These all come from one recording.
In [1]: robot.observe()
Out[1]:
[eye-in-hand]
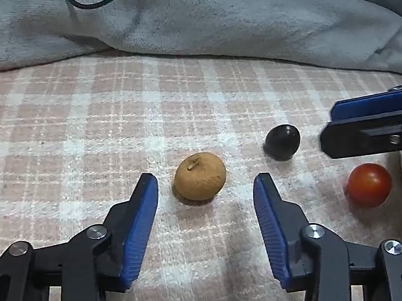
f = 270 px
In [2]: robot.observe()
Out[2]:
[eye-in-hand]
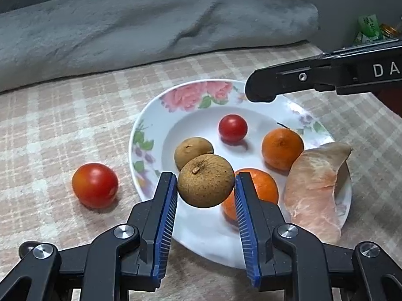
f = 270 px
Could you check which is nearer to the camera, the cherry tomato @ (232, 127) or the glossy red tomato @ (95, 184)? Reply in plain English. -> The glossy red tomato sits closer.
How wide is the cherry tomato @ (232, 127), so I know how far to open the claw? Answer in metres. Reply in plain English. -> Best guess: 0.026 meters.
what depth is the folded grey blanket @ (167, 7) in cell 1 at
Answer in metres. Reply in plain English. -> About 0.193 meters from the camera.
